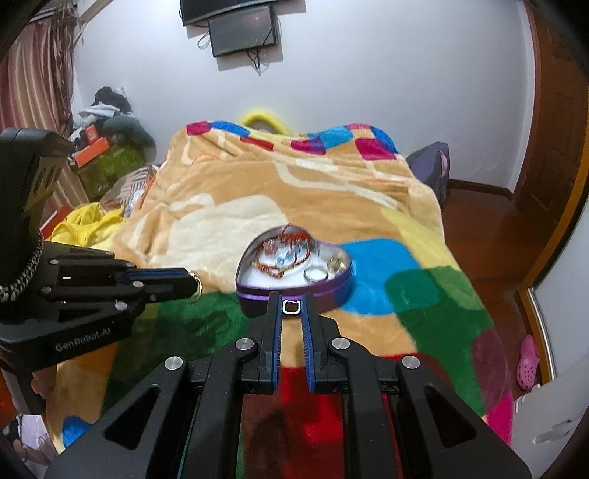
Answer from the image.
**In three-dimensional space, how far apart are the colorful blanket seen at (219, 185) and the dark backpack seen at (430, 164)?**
around 123.4 cm

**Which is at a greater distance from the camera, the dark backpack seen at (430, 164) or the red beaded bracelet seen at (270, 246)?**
the dark backpack

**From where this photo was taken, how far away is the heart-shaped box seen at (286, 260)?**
around 21.7 cm

